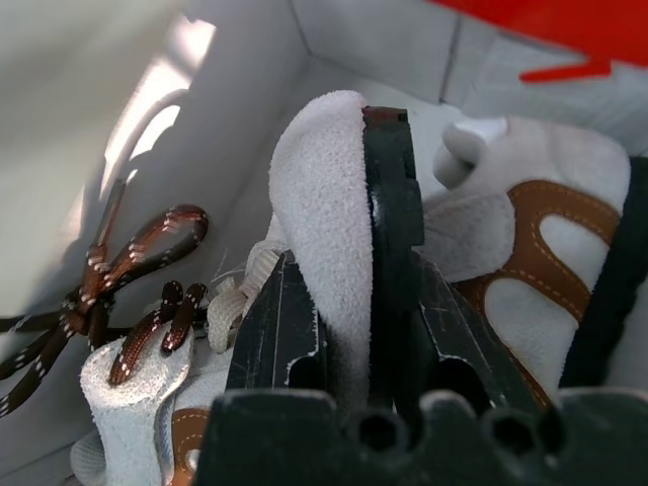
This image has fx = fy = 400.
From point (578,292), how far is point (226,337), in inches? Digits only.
3.3

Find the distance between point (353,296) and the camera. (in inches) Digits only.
2.5

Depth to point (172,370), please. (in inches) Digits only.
3.9

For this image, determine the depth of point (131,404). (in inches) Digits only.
3.8

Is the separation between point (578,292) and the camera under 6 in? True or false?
true

